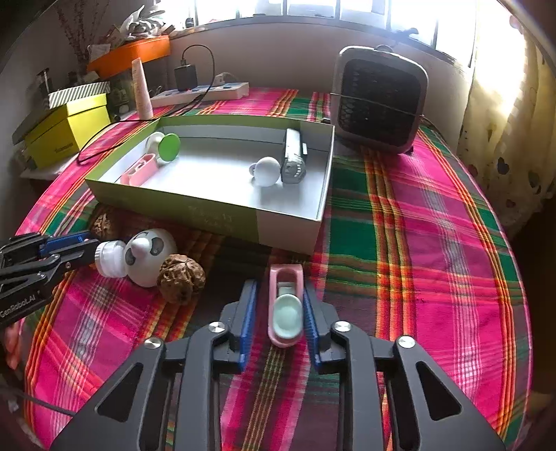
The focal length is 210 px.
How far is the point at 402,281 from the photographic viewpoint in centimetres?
13.0

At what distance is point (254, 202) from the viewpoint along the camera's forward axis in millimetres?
176

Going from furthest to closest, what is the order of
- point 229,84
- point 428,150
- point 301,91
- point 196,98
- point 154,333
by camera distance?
point 301,91 > point 229,84 > point 196,98 > point 428,150 > point 154,333

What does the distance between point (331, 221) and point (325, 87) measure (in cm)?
50.1

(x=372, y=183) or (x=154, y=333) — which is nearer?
(x=154, y=333)

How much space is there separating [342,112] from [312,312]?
9.38 inches

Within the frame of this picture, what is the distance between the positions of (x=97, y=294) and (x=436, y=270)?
0.27 m

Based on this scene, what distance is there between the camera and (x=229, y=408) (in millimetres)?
83

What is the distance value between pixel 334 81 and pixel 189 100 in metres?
0.34

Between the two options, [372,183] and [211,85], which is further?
[211,85]

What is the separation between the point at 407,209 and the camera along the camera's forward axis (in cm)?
17.6

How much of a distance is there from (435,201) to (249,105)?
346 mm

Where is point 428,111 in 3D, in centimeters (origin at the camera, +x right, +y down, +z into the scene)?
(42.8, -34.2, 41.5)

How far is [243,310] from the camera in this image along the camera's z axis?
9.0 centimetres

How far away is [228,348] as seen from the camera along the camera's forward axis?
7.1 centimetres

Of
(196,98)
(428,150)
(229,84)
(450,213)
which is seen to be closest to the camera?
(450,213)

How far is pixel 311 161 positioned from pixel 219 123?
125 millimetres

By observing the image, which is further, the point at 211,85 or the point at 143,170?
the point at 211,85

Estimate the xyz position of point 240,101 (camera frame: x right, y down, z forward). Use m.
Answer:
(-0.072, -0.264, 0.369)

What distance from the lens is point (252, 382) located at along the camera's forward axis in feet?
0.31

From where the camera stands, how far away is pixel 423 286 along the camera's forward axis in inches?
4.97

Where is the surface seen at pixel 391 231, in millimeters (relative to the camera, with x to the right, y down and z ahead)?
(95, -1, 159)

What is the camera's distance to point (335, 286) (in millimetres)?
130
